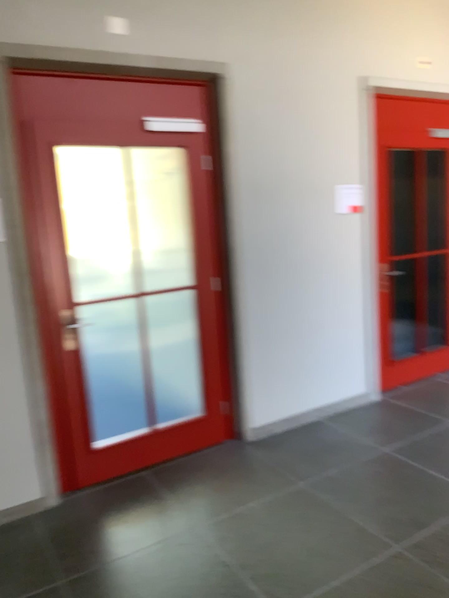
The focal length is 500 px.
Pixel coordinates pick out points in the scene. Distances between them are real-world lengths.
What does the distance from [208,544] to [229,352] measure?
1291mm

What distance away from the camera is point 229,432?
137 inches

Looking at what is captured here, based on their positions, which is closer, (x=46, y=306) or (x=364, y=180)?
(x=46, y=306)

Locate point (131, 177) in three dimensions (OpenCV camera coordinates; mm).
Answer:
(-545, -677, 2969)

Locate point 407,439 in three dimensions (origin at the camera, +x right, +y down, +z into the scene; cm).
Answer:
(122, 98, 335)

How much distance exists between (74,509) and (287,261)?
80.2 inches

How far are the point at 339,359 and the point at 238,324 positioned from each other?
3.23ft

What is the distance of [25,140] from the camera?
8.72 ft

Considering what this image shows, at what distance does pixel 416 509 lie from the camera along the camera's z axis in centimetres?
258

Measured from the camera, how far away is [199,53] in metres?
3.02

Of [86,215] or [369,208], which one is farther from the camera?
[369,208]

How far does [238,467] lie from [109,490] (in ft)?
2.55

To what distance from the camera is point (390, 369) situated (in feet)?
13.8

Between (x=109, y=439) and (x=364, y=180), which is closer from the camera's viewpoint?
(x=109, y=439)

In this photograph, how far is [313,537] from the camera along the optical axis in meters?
2.41

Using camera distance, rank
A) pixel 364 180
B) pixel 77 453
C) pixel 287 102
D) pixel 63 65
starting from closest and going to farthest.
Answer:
pixel 63 65
pixel 77 453
pixel 287 102
pixel 364 180

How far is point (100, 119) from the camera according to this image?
2.85m

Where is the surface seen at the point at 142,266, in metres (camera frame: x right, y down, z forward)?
(-0.49, -0.16, 3.07)

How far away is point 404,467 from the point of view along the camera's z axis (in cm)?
300

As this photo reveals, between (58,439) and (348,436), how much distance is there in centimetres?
188

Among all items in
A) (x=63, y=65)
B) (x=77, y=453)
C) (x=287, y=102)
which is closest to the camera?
(x=63, y=65)

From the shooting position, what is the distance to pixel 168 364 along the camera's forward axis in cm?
321

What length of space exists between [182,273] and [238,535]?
1547 mm
